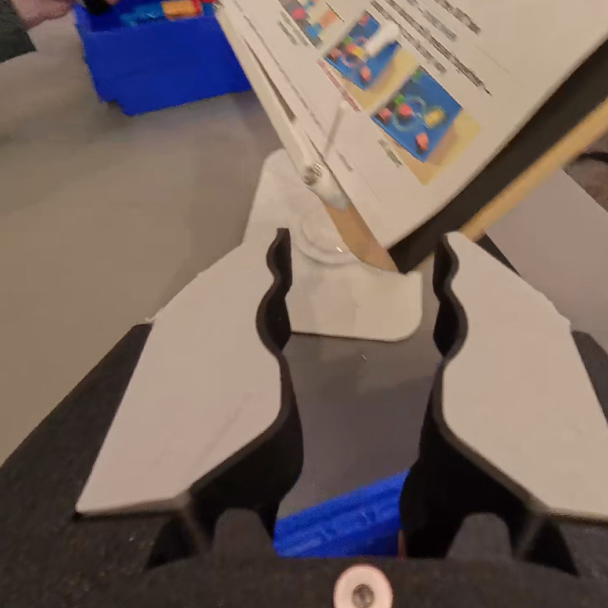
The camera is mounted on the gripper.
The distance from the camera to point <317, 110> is 262 mm.
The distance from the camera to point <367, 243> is 242 mm.
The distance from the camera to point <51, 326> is 417 mm.
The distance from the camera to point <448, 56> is 215 mm.
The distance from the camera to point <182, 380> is 83 mm.
